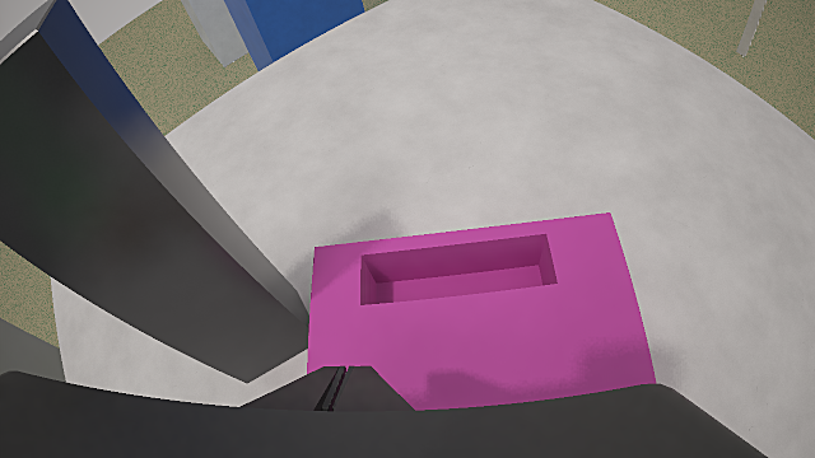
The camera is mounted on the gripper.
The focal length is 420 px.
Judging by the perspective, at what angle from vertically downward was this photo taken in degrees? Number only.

33

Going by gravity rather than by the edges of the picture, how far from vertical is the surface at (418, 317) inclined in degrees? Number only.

90

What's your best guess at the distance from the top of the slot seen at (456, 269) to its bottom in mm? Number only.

43

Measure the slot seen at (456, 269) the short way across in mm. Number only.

34

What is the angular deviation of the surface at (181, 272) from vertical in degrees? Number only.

0

